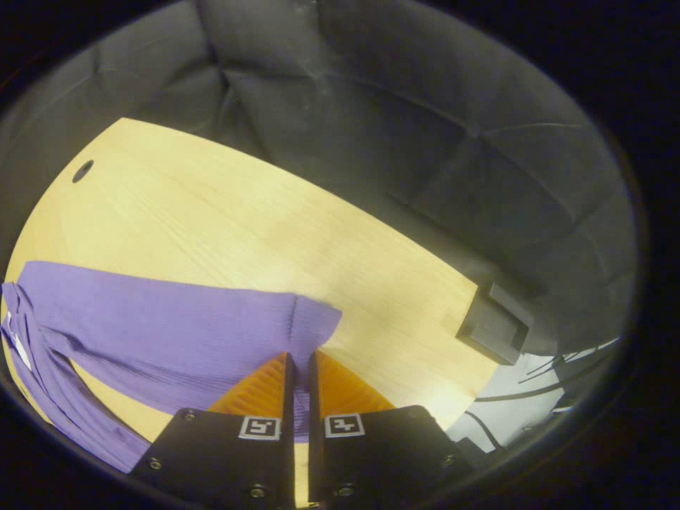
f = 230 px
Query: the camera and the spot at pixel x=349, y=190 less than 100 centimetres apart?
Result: yes
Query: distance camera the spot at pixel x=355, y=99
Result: 32.3 centimetres
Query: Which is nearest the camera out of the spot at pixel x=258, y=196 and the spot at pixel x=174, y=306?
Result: the spot at pixel x=174, y=306
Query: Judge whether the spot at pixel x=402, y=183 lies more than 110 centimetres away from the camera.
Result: no
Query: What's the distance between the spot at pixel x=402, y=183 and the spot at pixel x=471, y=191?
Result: 16.0 centimetres
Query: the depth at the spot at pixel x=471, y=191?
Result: 41.9 centimetres
